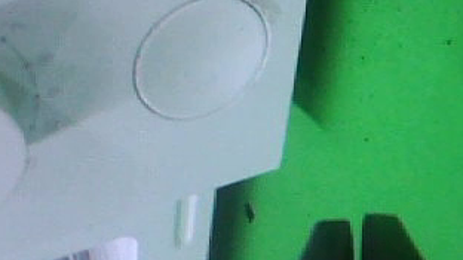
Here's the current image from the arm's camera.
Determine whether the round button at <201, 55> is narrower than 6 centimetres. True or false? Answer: True.
